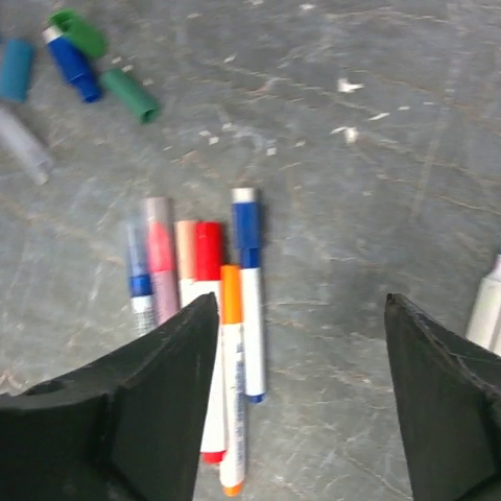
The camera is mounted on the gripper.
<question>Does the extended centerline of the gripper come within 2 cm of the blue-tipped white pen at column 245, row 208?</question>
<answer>no</answer>
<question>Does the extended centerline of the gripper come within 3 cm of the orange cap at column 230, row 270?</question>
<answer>no</answer>
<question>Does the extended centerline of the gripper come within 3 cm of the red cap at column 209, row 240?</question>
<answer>no</answer>
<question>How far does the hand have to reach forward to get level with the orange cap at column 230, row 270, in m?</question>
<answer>0.057 m from the fingertips.</answer>
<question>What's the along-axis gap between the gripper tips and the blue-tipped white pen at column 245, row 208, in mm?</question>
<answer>78 mm in the pointing direction.</answer>
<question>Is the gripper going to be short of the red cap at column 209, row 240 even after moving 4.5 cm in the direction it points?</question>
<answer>yes</answer>
